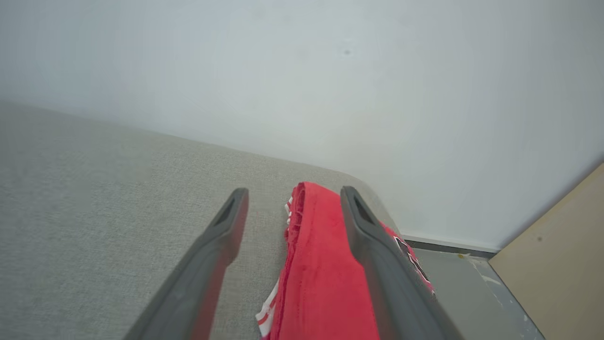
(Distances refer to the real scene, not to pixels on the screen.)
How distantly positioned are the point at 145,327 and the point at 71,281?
198mm

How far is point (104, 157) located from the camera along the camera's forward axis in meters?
0.29

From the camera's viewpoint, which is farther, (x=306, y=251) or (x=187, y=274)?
(x=306, y=251)

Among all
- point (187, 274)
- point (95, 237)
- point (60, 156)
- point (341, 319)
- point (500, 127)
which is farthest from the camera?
point (500, 127)

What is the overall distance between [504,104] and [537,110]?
0.11 meters

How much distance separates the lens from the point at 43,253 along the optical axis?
18.4 cm

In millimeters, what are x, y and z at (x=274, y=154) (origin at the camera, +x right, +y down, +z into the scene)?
(-70, -83, 597)

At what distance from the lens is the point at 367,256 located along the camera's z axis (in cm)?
8.0

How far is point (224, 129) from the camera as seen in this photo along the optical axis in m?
0.55

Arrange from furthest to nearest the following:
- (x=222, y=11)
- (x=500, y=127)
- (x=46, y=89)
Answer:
(x=500, y=127), (x=46, y=89), (x=222, y=11)

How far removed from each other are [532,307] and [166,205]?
1.21 meters

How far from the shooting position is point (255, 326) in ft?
0.65

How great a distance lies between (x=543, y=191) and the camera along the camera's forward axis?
0.76 m

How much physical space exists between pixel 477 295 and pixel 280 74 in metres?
0.97

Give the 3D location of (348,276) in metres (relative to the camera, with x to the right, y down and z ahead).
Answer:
(0.041, 0.080, 0.207)

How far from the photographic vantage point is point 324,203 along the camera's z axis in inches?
9.60

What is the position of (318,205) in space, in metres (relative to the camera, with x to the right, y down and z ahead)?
(0.017, 0.019, 0.236)

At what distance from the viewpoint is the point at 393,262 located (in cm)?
7.2

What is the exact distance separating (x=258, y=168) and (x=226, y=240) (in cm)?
31.4

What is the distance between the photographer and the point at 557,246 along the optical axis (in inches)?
30.16

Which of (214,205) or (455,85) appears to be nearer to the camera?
(214,205)

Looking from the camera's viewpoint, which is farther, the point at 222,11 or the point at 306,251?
the point at 222,11

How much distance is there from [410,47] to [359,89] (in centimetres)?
12.6
